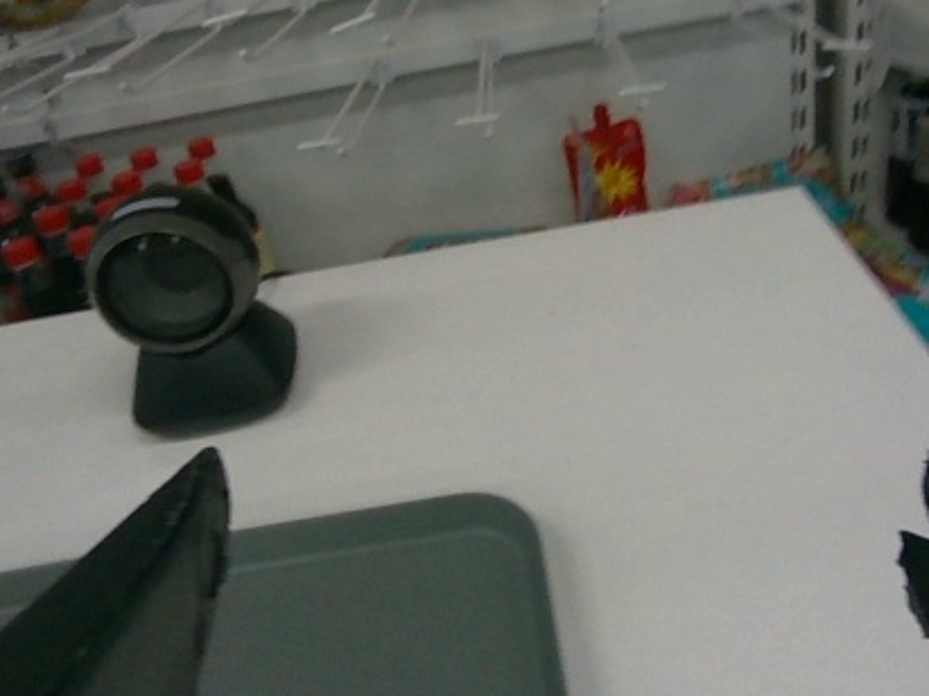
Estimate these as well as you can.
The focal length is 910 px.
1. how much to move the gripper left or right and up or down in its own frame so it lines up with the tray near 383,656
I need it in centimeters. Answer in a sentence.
The in-plane displacement from the gripper axis to the tray near 383,656 amounts to 5.3 centimeters to the left and 25.9 centimeters down.
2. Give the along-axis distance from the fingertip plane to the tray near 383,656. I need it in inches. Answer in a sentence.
Ignoring sideways offset, the tray near 383,656 is ahead of the fingertips along the gripper's axis by 6.5 inches.
